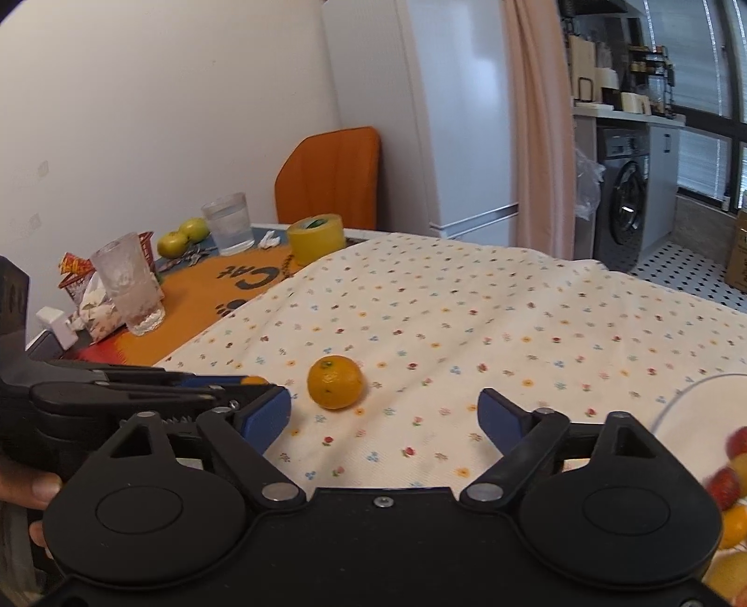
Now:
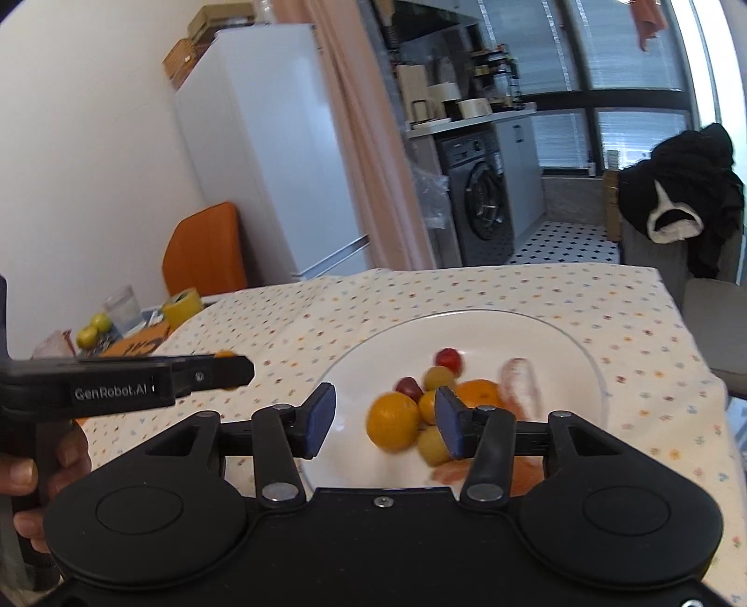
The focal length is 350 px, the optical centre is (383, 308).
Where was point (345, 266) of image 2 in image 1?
[490, 231]
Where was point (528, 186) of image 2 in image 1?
[664, 199]
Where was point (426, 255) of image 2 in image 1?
[568, 243]
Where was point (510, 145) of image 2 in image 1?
[658, 153]
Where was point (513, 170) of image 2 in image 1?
[656, 179]
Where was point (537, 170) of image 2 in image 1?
[674, 186]
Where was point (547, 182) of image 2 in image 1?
[680, 202]
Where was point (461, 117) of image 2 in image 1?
[621, 108]
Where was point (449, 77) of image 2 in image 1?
[608, 64]
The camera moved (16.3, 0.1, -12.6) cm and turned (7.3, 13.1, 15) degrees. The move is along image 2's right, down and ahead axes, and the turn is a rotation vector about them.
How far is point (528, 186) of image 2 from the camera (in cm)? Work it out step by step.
Same point in image 1: (664, 199)
Lens distortion: too large to triangulate
Depth ≈ 218.5 cm
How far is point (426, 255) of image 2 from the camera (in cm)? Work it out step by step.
Same point in image 1: (568, 243)
Lens distortion: too large to triangulate
Depth ≈ 140.2 cm
